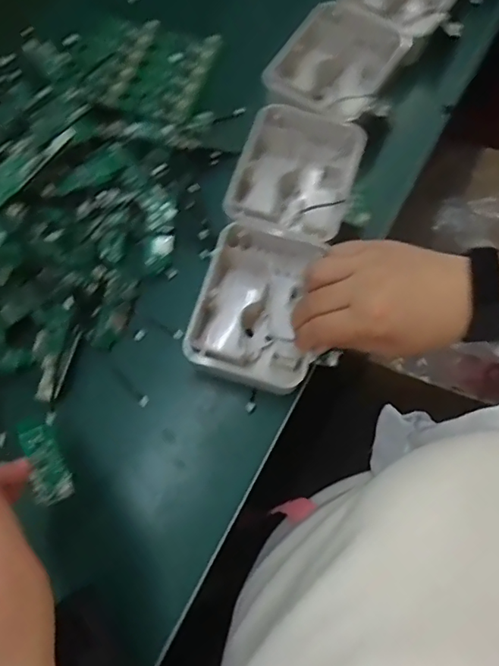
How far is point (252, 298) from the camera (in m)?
0.407
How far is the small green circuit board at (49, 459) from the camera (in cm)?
35.5
